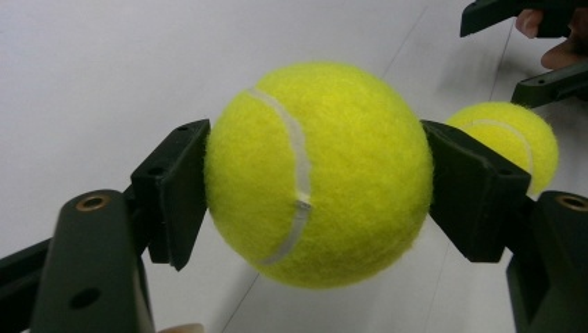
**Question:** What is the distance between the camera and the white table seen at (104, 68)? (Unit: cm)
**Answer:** About 21 cm

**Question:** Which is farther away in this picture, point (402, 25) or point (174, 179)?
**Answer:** Point (402, 25)

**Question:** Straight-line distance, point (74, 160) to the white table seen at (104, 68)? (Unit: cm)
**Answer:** About 8 cm

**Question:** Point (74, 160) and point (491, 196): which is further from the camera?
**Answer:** Point (74, 160)

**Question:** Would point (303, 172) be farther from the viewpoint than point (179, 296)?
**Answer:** No

